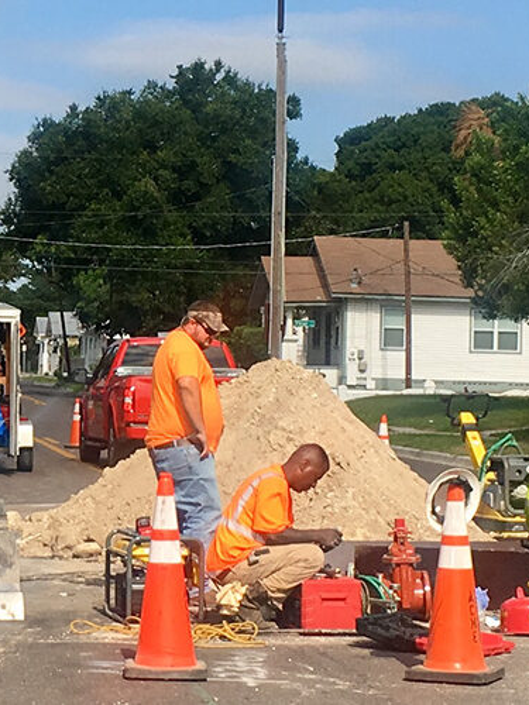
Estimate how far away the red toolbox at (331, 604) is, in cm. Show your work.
Edges: (299, 604), (363, 604)
Actual size ≈ 33.5 cm
Size in the image = 363 - 299 = 64 px
Focal length ≈ 1960 px
Distance = focal length × actual size / size in the image = 1960 × 33.5 / 64 = 1025.9 cm
